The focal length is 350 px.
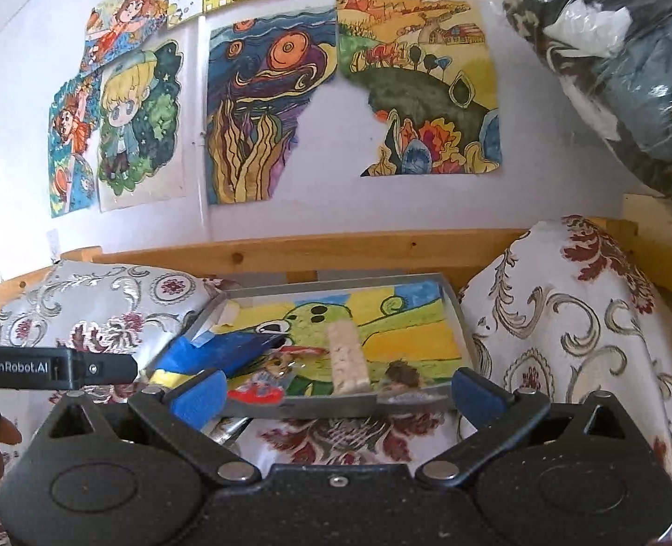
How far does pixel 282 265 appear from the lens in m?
0.56

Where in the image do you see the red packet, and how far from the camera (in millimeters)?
(261, 392), 305 millimeters

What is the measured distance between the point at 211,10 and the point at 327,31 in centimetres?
25.7

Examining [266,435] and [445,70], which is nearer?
[266,435]

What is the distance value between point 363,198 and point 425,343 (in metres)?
0.28

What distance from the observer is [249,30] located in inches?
21.16

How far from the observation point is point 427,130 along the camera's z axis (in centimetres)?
53.3

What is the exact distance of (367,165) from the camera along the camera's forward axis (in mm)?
564

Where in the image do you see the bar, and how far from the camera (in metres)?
(347, 359), 0.349 metres

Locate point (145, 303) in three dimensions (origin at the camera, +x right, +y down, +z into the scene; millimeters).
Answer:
(-280, 43, 457)

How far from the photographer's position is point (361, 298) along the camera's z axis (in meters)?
0.52

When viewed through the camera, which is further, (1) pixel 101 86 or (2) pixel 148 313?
(1) pixel 101 86

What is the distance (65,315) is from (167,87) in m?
0.49

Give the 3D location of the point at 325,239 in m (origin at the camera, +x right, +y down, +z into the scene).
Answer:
(-0.017, -0.052, 0.534)

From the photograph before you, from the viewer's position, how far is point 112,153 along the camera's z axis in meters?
0.64

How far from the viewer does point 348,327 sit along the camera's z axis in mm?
404

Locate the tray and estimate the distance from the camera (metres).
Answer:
(456, 320), 0.402 metres

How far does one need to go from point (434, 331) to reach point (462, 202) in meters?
0.25

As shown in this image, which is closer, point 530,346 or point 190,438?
point 190,438

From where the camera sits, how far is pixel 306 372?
38.4cm
